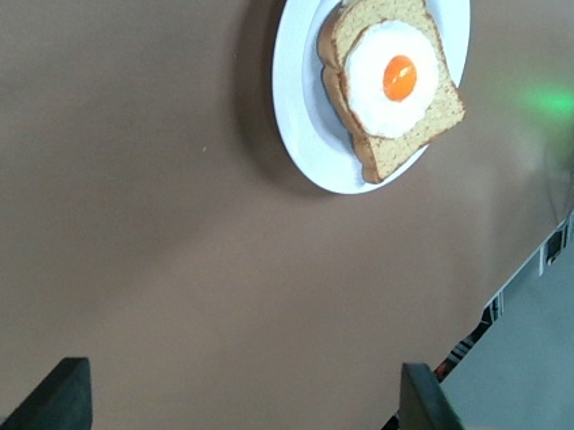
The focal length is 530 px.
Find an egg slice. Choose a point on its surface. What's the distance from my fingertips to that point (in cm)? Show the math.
Where the fingertips would meet: pixel (246, 391), depth ~ 16.4 cm
Egg slice: pixel (391, 64), depth ~ 40.0 cm
Ahead = object depth - fingertip depth = 40.0 - 16.4 = 23.6 cm
Right of the fingertips ~ 9.5 cm
Down from the fingertips ~ -16.0 cm
Distance = sqrt(ahead**2 + right**2 + down**2) = sqrt(23.6**2 + 9.5**2 + (-16.0)**2) = 30.1 cm
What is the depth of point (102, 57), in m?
0.306
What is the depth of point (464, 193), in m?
0.625
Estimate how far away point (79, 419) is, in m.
0.144
